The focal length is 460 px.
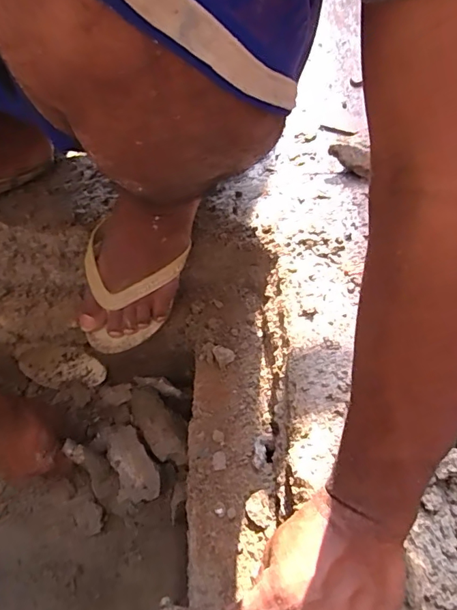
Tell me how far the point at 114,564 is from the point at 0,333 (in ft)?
1.012

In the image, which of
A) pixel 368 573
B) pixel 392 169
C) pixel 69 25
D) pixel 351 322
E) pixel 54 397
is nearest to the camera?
pixel 69 25

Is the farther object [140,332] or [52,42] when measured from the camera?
[140,332]

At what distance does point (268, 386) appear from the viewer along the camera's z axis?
0.505 meters

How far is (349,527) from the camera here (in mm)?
312

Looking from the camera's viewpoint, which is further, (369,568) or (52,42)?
(369,568)

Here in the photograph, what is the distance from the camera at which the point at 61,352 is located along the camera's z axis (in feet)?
2.271

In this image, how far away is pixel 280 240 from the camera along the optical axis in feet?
1.816

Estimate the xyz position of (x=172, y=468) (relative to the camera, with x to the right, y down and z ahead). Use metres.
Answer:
(-0.071, 0.207, 0.583)

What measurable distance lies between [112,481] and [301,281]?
0.342 m

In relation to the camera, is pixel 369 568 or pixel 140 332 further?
pixel 140 332

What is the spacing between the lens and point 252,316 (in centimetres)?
56.3

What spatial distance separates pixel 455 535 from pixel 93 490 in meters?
0.423

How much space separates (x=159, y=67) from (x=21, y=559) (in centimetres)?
59.6

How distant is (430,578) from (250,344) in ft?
0.928

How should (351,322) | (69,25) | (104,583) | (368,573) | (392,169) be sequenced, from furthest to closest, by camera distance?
(104,583) → (351,322) → (368,573) → (392,169) → (69,25)

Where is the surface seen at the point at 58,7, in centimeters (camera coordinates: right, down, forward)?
(-4.6, -8.1, 12.7)

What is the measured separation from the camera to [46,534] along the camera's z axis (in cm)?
56.6

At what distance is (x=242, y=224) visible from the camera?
571mm

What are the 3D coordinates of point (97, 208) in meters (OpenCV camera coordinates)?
(-0.166, -0.122, 0.586)

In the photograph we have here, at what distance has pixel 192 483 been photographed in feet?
1.461

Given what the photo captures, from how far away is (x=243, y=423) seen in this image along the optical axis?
1.581 feet
